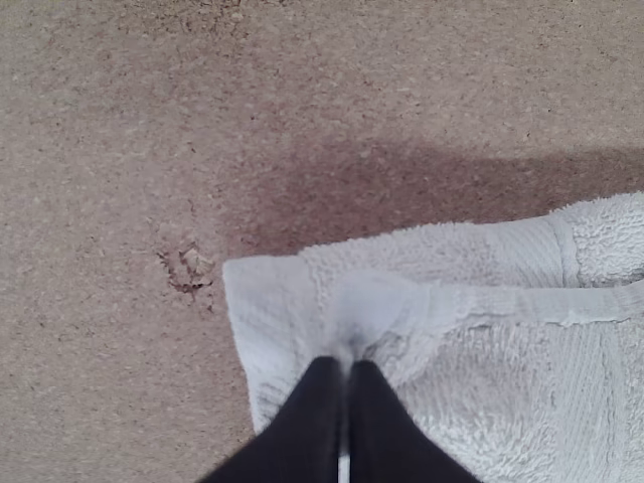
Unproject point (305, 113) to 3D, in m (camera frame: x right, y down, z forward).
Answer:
(-0.011, -0.036, 0.141)

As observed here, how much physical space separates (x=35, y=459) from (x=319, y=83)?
14.6cm

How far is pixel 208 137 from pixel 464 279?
74 millimetres

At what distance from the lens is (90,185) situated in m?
0.14

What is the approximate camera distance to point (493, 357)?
0.13 metres

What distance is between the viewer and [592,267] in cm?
14.0

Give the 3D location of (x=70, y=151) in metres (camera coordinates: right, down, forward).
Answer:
(-0.076, -0.028, 0.133)

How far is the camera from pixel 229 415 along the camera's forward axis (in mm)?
146

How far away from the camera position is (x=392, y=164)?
145 mm

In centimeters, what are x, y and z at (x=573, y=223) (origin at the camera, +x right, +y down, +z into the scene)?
(6.2, -0.8, 14.1)

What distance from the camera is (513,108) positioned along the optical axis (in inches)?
5.84

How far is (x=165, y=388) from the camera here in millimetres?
143

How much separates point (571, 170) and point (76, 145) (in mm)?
142

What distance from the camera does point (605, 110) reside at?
5.99 inches

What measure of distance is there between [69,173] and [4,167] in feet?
0.08

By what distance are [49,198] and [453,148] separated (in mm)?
113

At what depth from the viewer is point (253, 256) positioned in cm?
14.3
